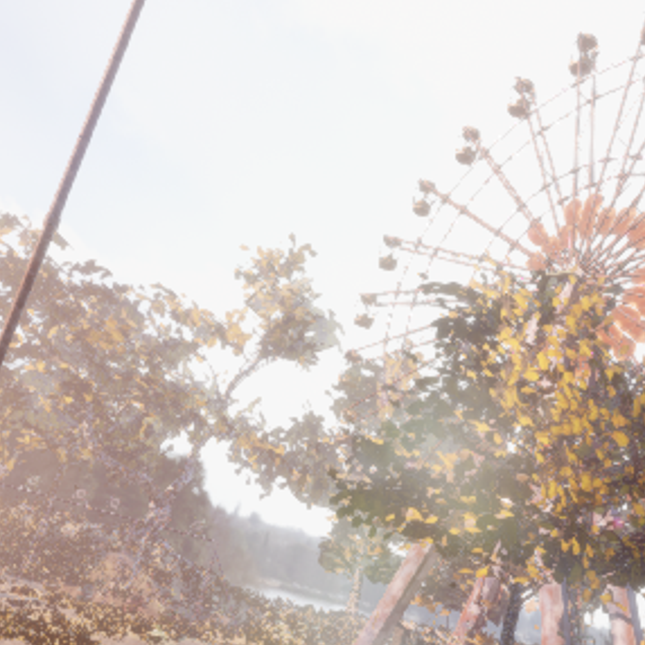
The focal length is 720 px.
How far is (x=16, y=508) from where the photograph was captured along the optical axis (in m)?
63.9

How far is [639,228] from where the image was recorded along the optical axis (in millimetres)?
46553

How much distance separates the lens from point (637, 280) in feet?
140

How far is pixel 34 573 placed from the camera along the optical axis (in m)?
52.7

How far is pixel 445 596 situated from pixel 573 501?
157 ft

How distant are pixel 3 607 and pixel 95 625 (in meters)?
4.49

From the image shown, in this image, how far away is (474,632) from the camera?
4133 cm

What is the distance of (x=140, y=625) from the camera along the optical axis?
38.0m

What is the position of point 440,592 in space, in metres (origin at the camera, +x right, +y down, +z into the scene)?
(10.87, 24.85, 62.50)

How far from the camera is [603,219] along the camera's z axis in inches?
1834

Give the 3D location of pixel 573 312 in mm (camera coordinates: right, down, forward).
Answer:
(10207, -191, 28919)

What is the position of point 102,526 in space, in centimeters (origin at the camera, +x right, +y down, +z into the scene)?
(-1850, 1772, 6030)

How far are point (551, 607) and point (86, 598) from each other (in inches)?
1223

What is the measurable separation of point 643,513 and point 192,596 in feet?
143

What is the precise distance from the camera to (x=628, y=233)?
152 ft

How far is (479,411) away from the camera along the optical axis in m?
22.5
